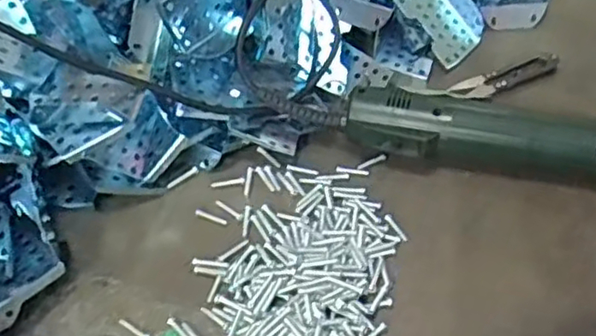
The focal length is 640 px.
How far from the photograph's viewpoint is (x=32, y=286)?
1.258 ft

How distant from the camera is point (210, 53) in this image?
47.2 cm

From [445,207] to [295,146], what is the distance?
0.113m

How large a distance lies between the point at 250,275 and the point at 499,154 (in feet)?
0.596

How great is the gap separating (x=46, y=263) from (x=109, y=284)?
0.036 meters

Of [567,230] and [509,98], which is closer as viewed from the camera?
[567,230]

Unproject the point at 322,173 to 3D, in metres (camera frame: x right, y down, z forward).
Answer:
(0.018, 0.004, 0.441)

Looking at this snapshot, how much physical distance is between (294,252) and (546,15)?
30.5 centimetres

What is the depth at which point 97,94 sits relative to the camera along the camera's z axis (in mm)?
419

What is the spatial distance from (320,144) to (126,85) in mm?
130

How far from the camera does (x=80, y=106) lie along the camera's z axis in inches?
16.30

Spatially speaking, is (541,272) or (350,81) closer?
(541,272)

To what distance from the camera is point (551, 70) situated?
0.488 meters

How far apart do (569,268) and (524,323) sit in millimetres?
51

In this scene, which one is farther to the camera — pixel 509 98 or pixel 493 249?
pixel 509 98

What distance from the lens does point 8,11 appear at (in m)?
0.451

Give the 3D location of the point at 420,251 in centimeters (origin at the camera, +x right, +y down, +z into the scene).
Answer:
(7.8, 5.3, 39.6)

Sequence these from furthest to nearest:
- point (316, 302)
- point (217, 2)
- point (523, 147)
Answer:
point (217, 2) → point (523, 147) → point (316, 302)

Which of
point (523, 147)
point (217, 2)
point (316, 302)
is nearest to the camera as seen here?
point (316, 302)

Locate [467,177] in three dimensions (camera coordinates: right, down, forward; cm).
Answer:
(11.8, 0.6, 43.1)

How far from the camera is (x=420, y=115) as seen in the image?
1.396 ft

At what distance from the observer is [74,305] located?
0.397 meters

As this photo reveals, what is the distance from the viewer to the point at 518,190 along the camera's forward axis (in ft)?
1.381
